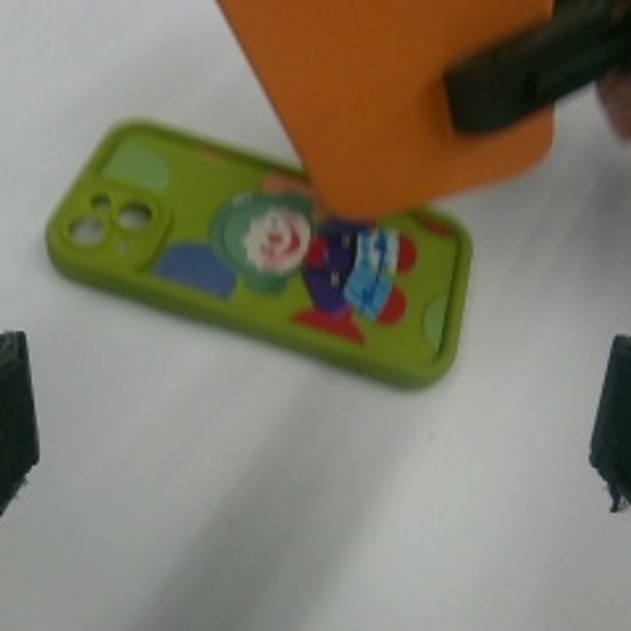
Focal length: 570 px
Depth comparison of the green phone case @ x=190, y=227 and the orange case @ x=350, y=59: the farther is the green phone case.
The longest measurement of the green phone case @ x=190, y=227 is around 15 cm.
